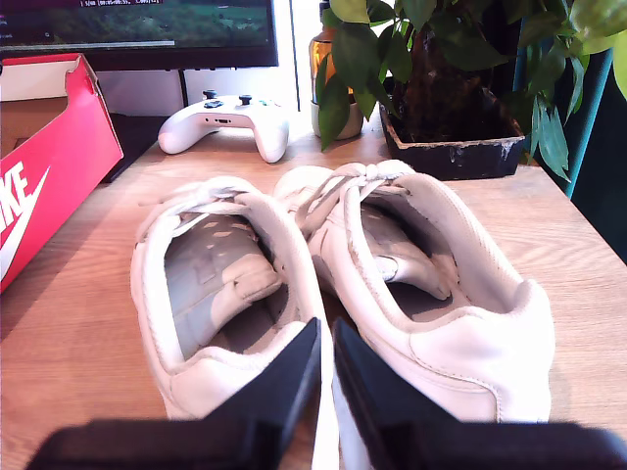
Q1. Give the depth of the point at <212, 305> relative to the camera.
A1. It's roughly 9.3 in from the lens.

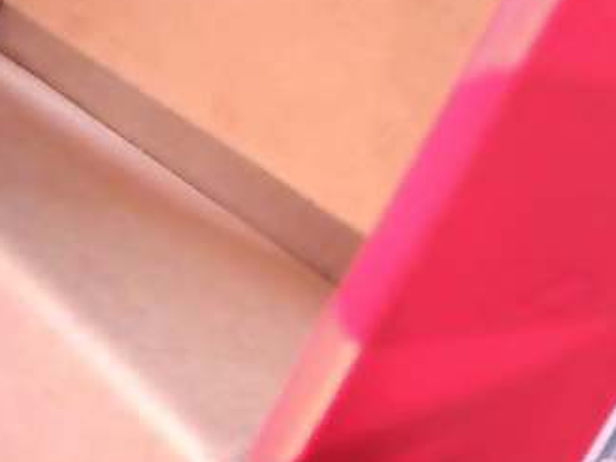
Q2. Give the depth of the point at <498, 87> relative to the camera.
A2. It's roughly 3.0 in from the lens.

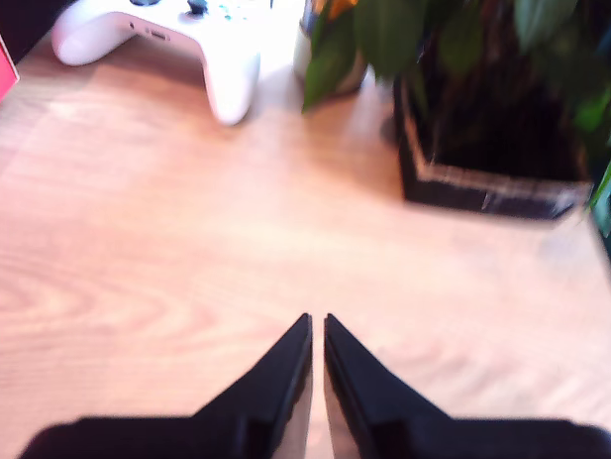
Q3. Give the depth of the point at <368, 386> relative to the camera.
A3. It's roughly 3.5 in from the lens.

